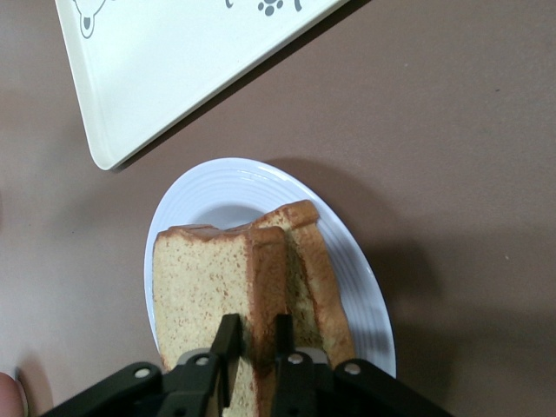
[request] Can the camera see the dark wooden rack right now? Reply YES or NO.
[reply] NO.
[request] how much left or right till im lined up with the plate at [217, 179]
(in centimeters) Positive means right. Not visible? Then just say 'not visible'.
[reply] -3.0
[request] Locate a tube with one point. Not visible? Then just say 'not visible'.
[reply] not visible
